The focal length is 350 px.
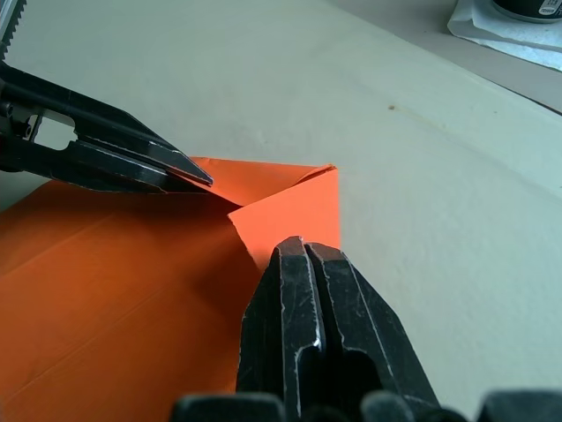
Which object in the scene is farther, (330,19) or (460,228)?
(330,19)

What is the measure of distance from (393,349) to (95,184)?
0.373 ft

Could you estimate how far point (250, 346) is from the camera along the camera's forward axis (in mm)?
61

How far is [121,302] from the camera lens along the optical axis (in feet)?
0.410

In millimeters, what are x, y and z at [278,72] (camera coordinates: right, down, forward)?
(-2, -82, 204)

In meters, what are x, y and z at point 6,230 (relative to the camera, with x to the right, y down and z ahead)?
(-0.114, 0.008, 0.142)

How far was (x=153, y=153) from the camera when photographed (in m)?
0.129

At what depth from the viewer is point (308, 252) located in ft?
0.289

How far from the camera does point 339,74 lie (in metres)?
0.203

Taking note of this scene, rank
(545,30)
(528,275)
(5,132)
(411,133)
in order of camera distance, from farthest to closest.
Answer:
(545,30) > (411,133) > (528,275) > (5,132)

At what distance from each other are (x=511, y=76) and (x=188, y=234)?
0.670 feet

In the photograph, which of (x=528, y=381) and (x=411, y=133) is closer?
(x=528, y=381)

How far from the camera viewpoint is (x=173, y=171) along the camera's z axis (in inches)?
5.29

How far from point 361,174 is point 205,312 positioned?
91mm

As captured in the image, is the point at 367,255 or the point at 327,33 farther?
the point at 327,33

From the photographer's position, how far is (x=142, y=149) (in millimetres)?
128

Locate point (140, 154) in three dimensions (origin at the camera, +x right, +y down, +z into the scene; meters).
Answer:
(-0.052, -0.021, 0.127)

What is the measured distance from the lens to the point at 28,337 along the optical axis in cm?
11.8

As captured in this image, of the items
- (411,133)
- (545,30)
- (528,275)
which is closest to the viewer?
(528,275)

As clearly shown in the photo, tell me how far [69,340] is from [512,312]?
158 millimetres

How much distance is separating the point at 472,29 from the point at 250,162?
181 millimetres

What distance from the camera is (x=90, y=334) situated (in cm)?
11.9

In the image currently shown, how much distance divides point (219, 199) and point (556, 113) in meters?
0.189
